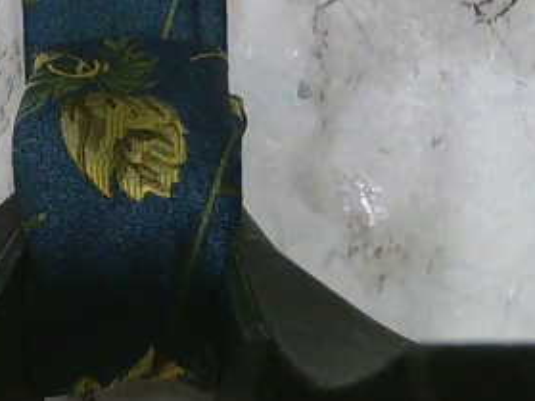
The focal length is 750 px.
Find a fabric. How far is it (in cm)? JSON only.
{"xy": [131, 125], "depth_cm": 11.6}
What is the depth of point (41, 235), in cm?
11.1
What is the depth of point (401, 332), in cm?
14.9
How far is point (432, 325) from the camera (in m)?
0.149
